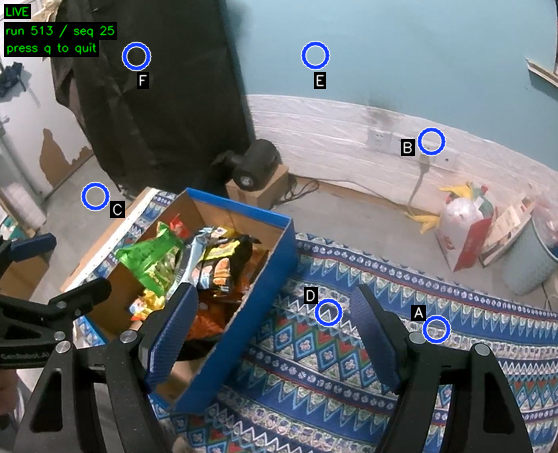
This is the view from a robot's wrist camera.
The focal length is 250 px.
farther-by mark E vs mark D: 32cm.
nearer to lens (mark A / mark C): Mark A.
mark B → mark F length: 95cm.
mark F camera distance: 48cm.
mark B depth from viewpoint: 68cm.
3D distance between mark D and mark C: 179cm.
